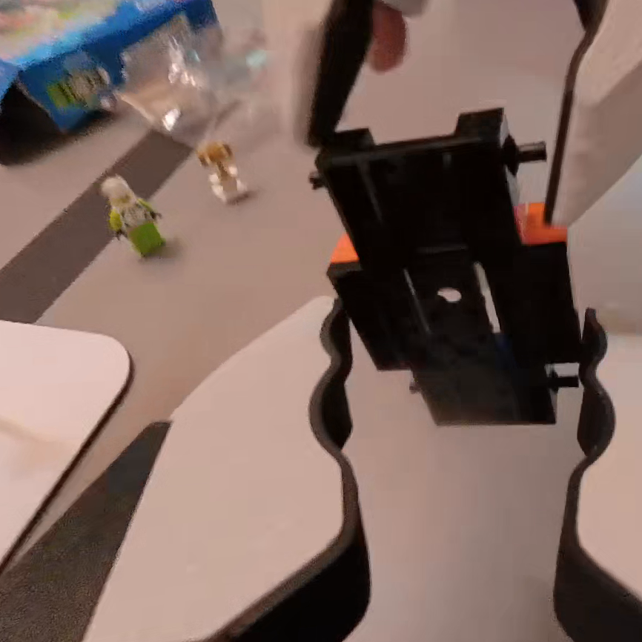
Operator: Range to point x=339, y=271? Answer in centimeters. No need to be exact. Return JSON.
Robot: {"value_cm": 12}
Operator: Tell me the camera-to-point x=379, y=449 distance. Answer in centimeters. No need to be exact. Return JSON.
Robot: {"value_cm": 25}
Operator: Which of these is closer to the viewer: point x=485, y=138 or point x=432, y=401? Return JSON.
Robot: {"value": "point x=485, y=138"}
